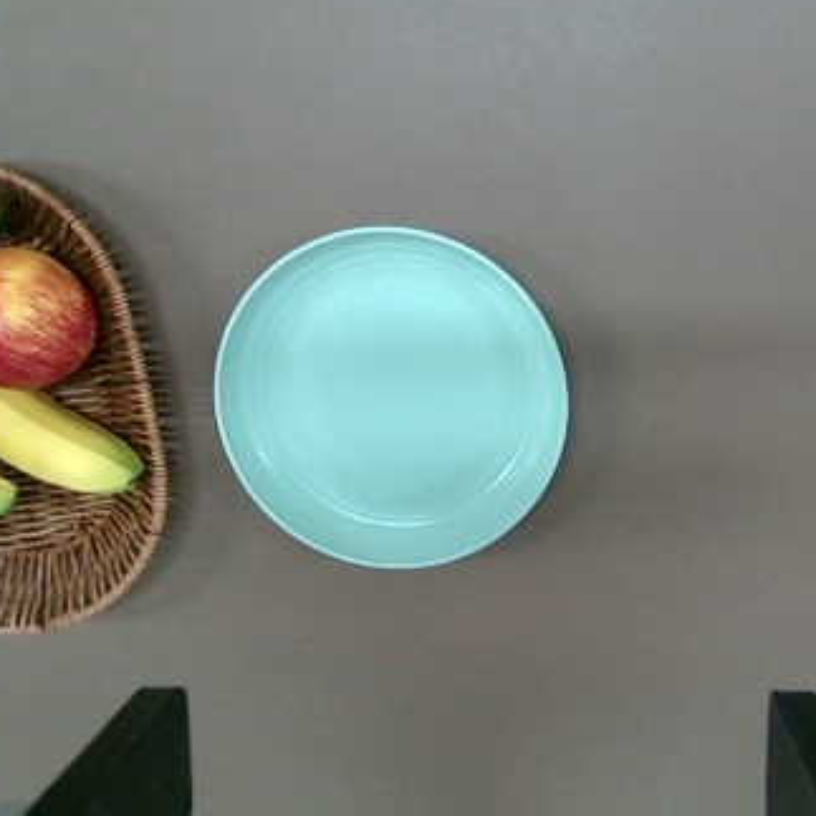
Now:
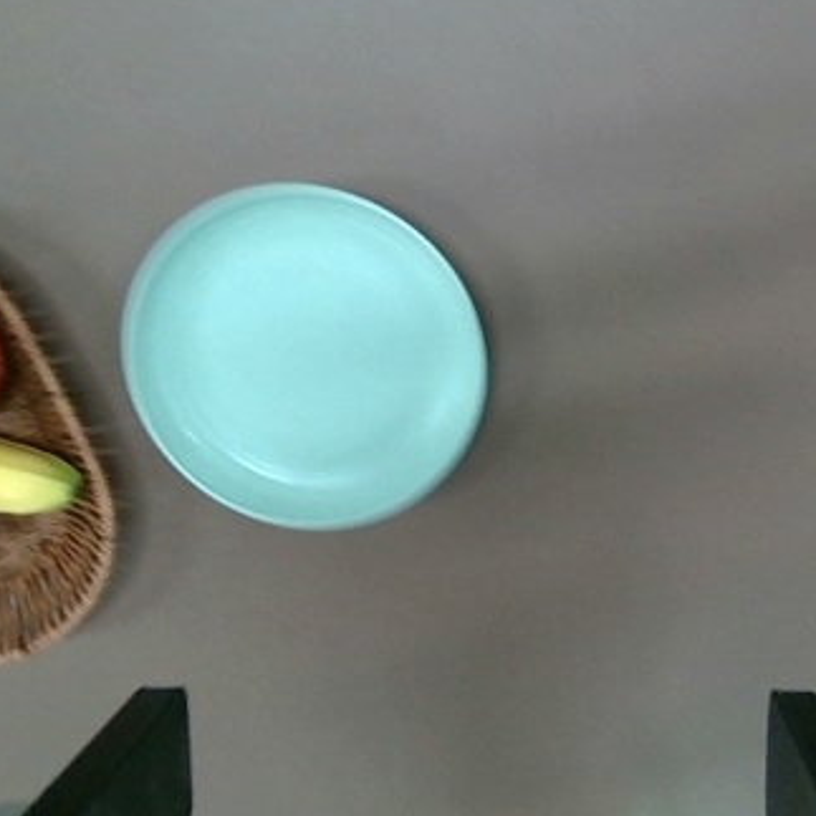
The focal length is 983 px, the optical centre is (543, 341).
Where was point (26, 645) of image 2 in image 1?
[44, 621]
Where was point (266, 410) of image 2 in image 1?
[337, 438]
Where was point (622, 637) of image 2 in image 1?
[631, 733]
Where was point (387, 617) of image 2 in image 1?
[405, 665]
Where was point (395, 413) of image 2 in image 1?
[463, 467]
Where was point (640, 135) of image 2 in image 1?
[759, 251]
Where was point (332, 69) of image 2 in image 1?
[480, 127]
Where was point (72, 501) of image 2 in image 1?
[127, 488]
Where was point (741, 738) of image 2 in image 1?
out of view
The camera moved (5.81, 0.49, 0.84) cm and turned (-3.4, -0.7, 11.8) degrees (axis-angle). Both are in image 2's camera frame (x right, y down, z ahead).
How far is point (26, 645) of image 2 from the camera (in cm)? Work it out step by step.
Same point in image 1: (44, 621)
Lens distortion: small
With the camera's turn undone = (44, 621) rotated by (3.4, 0.7, -11.8) degrees = (128, 650)
Parallax in x = 128 - 26 = 102 px
Pixels from centre = 128 - 543 = -415 px
Depth = (focal length × move right - pixels from centre × move ahead) / parallax = (983 × 5.81 - (-415) × 0.84) / 102 = (5711.23 - (-348.6)) / 102 = 6059.83 / 102 = 59.4 cm
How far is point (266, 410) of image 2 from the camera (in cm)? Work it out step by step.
Same point in image 1: (337, 438)
Lens distortion: small
With the camera's turn undone = (337, 438) rotated by (3.4, 0.7, -11.8) degrees = (368, 418)
Parallax in x = 368 - 266 = 102 px
Pixels from centre = 368 - 543 = -175 px
Depth = (focal length × move right - pixels from centre × move ahead) / parallax = (983 × 5.81 - (-175) × 0.84) / 102 = (5711.23 - (-147)) / 102 = 5858.23 / 102 = 57.4 cm
